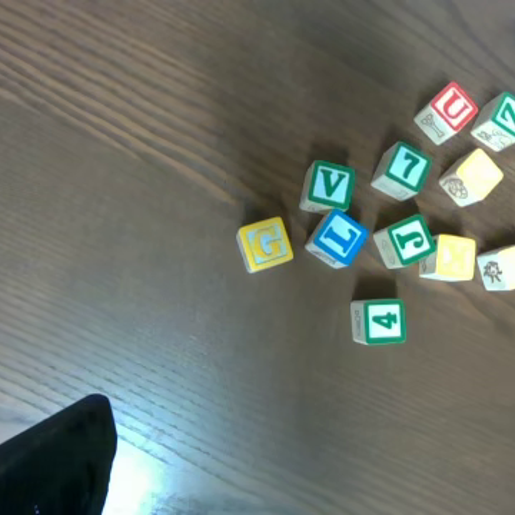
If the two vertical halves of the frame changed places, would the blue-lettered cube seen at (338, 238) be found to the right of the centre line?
No

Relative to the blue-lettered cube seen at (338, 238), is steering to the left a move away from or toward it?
Away from

